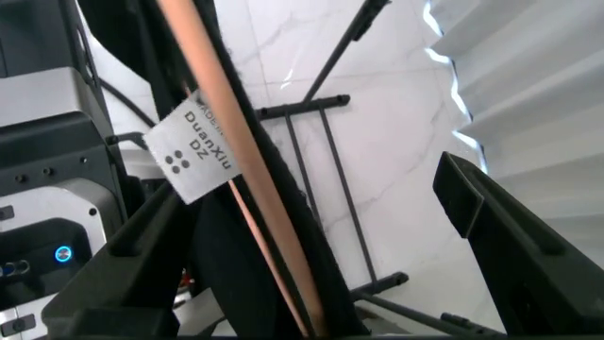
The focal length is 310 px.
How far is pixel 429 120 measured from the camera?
1.31 m

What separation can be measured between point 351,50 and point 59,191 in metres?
1.21

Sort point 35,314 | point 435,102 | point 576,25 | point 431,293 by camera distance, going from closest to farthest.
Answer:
point 35,314, point 576,25, point 431,293, point 435,102

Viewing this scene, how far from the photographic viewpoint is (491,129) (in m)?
1.23

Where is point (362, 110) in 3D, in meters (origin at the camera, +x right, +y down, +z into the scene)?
(0.254, -0.237, 1.245)

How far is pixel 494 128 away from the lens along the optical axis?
3.991 feet

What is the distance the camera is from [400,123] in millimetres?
1277

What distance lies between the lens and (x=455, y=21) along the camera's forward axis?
1292 millimetres

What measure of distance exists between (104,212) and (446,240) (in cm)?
122.6

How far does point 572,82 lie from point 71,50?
123.7 centimetres

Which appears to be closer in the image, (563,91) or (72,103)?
(72,103)

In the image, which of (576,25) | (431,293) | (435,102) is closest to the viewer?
(576,25)

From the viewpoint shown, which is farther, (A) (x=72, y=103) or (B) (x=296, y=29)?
(B) (x=296, y=29)

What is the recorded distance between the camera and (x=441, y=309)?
1.16 metres

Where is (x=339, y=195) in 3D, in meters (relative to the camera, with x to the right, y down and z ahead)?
(0.146, 0.099, 1.148)

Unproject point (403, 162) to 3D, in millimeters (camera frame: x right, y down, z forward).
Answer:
(418, -26, 1243)

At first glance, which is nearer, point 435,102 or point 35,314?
point 35,314

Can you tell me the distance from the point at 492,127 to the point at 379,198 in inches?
21.26

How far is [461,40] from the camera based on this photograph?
4.158 ft

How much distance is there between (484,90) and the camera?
1.25 meters

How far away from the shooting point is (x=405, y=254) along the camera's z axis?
116.5 cm

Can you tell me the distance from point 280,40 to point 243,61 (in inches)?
7.13

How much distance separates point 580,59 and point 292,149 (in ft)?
3.05
